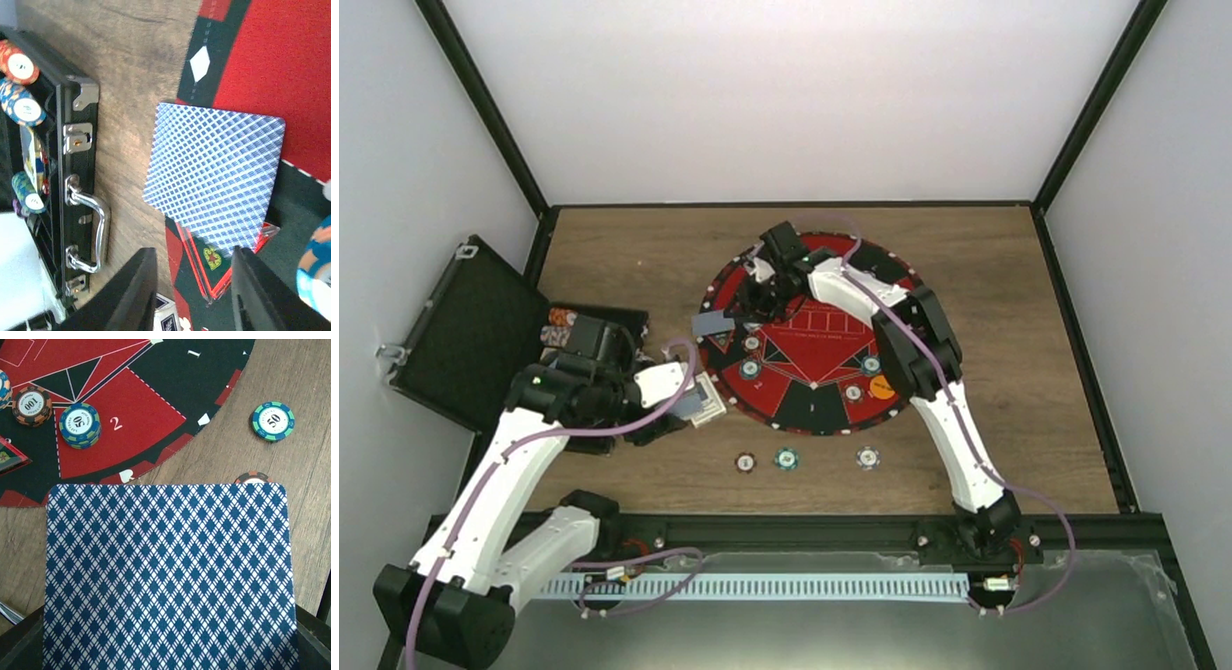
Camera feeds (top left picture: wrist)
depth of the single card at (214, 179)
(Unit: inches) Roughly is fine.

5

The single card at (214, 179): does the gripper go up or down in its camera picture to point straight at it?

up

